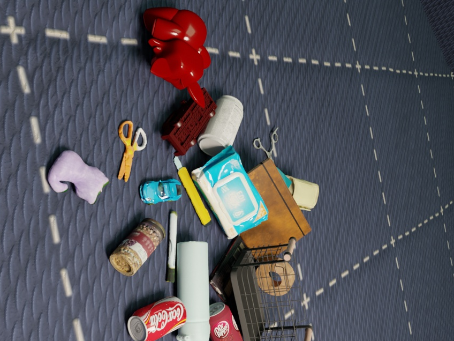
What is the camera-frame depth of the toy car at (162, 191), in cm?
100.5
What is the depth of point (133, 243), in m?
0.893
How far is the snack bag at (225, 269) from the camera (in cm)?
115.0
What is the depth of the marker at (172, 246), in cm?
101.4
